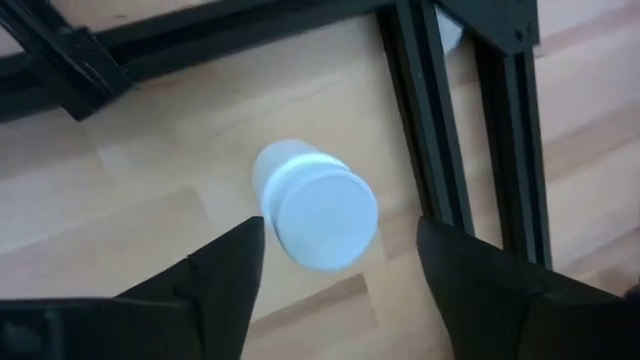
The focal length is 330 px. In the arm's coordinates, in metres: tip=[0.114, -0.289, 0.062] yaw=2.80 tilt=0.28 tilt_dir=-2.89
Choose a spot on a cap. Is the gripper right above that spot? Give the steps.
Cap: pixel (325, 220)
Going straight down, the gripper lands at: (347, 233)
Offset right in the picture ≈ -0.008 m
Offset up in the picture ≈ 0.006 m
Picture right, in the arm's axes = (cos(yaw), sin(yaw)) = (cos(2.80), sin(2.80)) = (-0.942, 0.335)
Picture up, in the arm's axes = (-sin(yaw), cos(yaw)) = (-0.335, -0.942)
Move = offset right × picture right + offset up × picture up = -0.008 × (-0.942, 0.335) + 0.006 × (-0.335, -0.942) = (0.006, -0.008) m
Target = tip + move = (0.114, -0.289) + (0.006, -0.008) = (0.120, -0.297) m
Distance to move = √(0.006² + (-0.008)²) = 0.010 m
Lined up (within 0.02 m)? 0.010 < 0.02, so yes
